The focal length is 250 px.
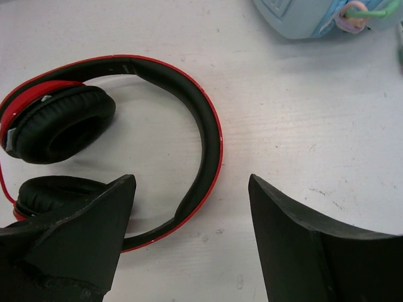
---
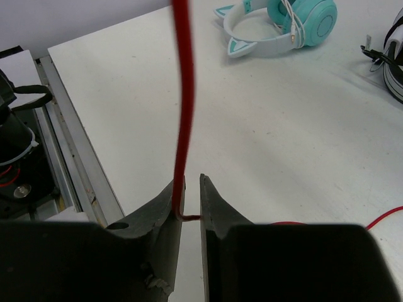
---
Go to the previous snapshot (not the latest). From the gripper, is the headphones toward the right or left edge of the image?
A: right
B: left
B
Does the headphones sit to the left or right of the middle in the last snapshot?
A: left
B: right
B
